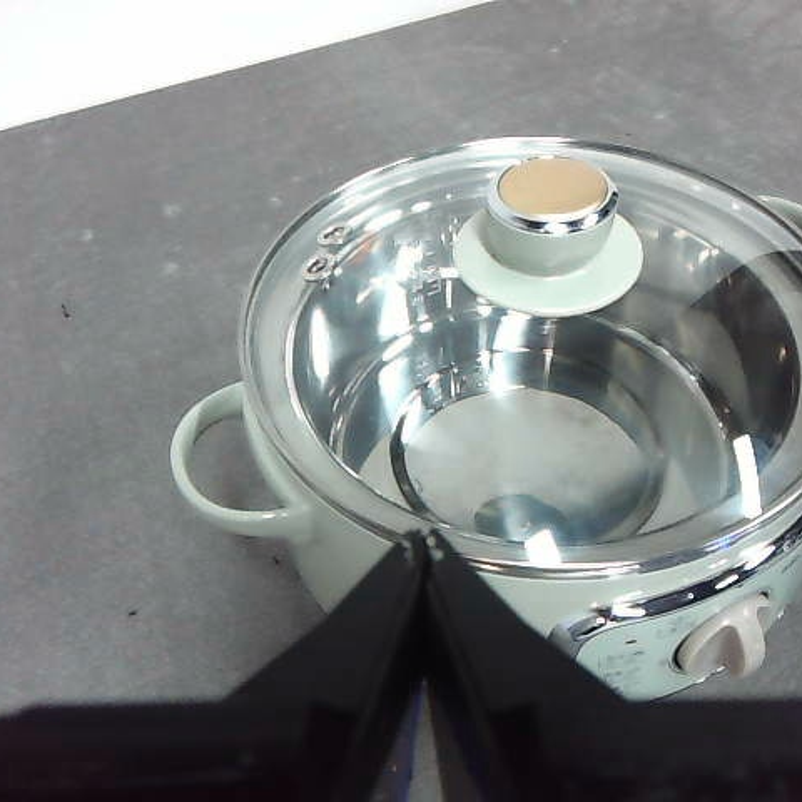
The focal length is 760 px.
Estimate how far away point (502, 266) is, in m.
0.271
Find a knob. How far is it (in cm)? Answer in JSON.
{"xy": [727, 642], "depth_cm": 26.5}
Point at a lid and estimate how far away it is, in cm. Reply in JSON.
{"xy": [627, 416], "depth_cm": 38.2}
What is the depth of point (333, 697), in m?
0.078
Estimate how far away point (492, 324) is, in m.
0.398
